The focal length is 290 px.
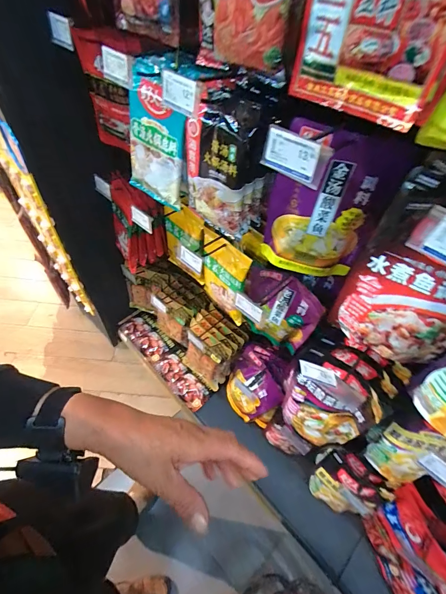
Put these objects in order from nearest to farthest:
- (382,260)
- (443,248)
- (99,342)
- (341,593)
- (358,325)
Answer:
(443,248)
(382,260)
(358,325)
(341,593)
(99,342)

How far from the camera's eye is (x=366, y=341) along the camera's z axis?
48.5cm

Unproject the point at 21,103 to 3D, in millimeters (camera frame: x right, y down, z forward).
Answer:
(-506, -485, 736)

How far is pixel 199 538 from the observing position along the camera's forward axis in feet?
3.47

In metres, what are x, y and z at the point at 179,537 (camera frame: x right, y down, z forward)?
(-0.159, 0.873, 1.067)

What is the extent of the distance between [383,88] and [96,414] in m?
0.46

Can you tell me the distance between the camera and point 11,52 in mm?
609

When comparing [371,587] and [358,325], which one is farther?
[371,587]

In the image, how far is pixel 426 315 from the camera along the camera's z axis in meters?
0.42

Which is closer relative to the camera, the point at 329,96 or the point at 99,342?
the point at 329,96

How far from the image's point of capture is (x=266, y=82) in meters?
0.42

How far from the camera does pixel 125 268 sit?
1060mm

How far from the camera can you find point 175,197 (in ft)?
2.08

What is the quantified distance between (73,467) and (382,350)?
45.9 cm

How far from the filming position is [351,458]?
809 millimetres

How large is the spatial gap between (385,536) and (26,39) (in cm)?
141.3

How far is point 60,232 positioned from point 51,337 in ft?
2.12

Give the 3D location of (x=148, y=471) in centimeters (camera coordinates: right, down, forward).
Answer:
(-6.9, 16.3, 27.4)

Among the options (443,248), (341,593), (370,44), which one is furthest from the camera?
(341,593)

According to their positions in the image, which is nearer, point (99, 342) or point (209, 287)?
point (209, 287)

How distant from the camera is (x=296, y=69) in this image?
0.37m

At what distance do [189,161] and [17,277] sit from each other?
63.92 inches

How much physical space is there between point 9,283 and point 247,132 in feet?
5.83
